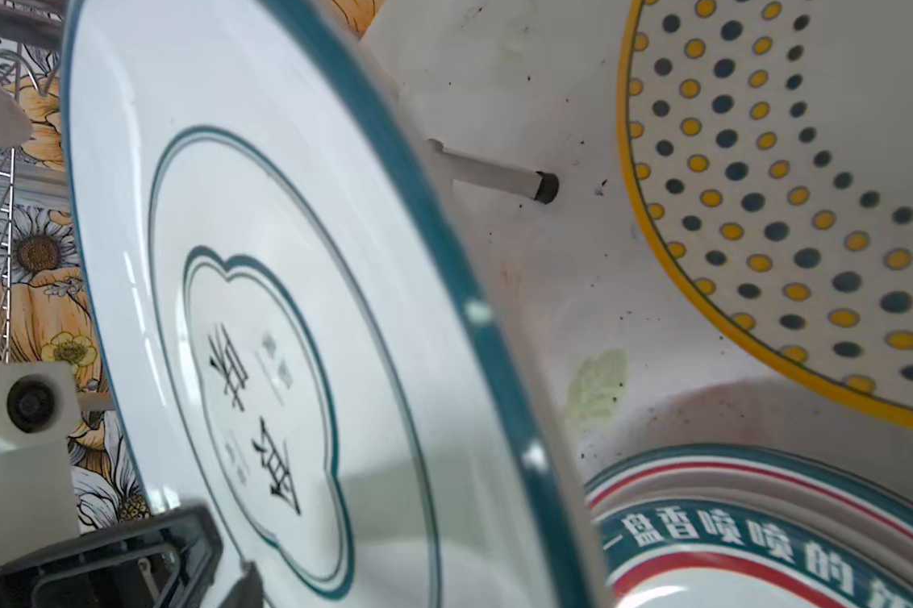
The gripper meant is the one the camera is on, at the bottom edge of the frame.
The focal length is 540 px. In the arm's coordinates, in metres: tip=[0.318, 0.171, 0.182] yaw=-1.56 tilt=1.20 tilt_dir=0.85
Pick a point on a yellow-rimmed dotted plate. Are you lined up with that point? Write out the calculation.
Yellow-rimmed dotted plate: pixel (894, 122)
Going straight down, the gripper lands at: (821, 529)
Gap right in the picture ≈ 0.031 m
Gap up in the picture ≈ 0.110 m
Picture right, in the arm's axes = (cos(yaw), sin(yaw)) = (cos(-1.56), sin(-1.56)) = (0.011, -1.000)
Picture up, in the arm's axes = (-sin(yaw), cos(yaw)) = (1.000, 0.011)
Move = gap right * picture right + gap up * picture up = 0.031 * (0.011, -1.000) + 0.110 * (1.000, 0.011) = (0.110, -0.030) m
Target = tip + move = (0.318, 0.171) + (0.110, -0.030) = (0.428, 0.141) m
Length of the move = sqrt(0.110^2 + (-0.030)^2) = 0.114 m
Lined up (within 0.02 m)? 0.114 >= 0.02, so no
